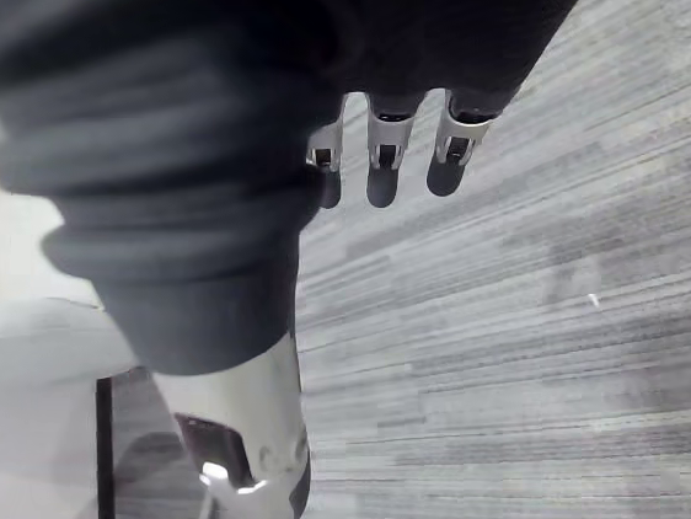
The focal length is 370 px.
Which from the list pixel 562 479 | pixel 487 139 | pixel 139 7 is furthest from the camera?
pixel 487 139

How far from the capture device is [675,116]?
1.573 ft

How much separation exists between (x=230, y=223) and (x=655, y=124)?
63.1cm

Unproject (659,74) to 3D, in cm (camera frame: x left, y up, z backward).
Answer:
(-40.8, 24.1, -49.3)

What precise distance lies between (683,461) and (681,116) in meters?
0.421

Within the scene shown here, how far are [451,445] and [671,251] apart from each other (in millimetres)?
400

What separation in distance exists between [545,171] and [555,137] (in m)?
0.051

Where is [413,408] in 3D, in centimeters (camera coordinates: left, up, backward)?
(-11.5, -25.2, -62.6)

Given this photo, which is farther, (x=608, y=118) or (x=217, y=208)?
(x=608, y=118)

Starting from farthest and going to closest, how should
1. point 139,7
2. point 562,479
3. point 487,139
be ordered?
1. point 487,139
2. point 562,479
3. point 139,7

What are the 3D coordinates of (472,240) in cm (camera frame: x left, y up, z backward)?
(-20.4, 3.1, -60.6)

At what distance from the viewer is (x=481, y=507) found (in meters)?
0.548

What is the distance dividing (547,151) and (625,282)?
210 mm

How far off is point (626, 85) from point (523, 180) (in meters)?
0.169

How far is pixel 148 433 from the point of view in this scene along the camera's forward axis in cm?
103.4

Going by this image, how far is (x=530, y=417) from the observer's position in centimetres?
52.9

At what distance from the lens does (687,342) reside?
1.465ft

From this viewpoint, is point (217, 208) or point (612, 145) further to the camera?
point (612, 145)

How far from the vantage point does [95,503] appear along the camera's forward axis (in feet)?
3.406

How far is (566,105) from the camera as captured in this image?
1.815 feet

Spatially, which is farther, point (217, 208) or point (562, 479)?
point (562, 479)

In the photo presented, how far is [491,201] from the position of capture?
0.598 m

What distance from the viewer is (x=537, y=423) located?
523 millimetres
